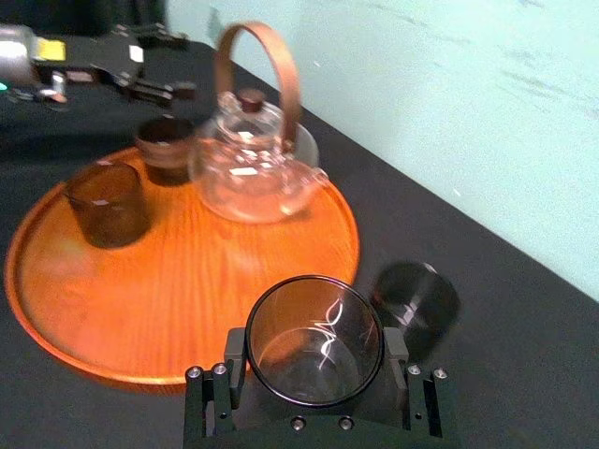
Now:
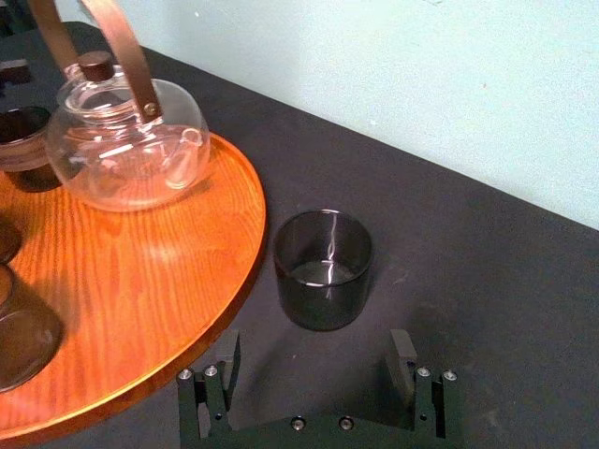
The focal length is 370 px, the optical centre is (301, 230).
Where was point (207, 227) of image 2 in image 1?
[303, 252]
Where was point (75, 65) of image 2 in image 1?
[231, 95]
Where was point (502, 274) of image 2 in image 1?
[566, 360]
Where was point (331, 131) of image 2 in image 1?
[419, 192]
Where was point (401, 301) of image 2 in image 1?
[469, 360]
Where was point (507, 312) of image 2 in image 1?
[568, 396]
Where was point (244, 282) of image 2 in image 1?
hidden
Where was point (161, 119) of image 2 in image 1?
[292, 155]
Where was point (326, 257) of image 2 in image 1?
[408, 303]
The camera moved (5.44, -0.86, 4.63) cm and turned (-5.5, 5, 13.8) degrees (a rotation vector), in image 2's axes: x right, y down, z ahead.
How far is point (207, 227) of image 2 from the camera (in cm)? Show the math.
In image 1: (303, 252)
Lens distortion: small
Corrected for the turn = (303, 252) rotated by (5.5, -5, -13.8) degrees = (272, 220)
Disparity in x = 272 - 207 = 65 px
Pixels from centre = 272 - 301 = -29 px
Depth = (focal length * move right - pixels from centre * move ahead) / disparity = (370 * 5.44 - (-29) * 4.63) / 65 = (2012.8 - (-134.27)) / 65 = 2147.07 / 65 = 33.0 cm
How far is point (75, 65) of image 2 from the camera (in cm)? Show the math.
In image 1: (231, 95)
Lens distortion: small
Corrected for the turn = (231, 95) rotated by (5.5, -5, -13.8) degrees = (157, 76)
Disparity in x = 157 - 75 = 82 px
Pixels from centre = 157 - 301 = -144 px
Depth = (focal length * move right - pixels from centre * move ahead) / disparity = (370 * 5.44 - (-144) * 4.63) / 82 = (2012.8 - (-666.72)) / 82 = 2679.52 / 82 = 32.7 cm
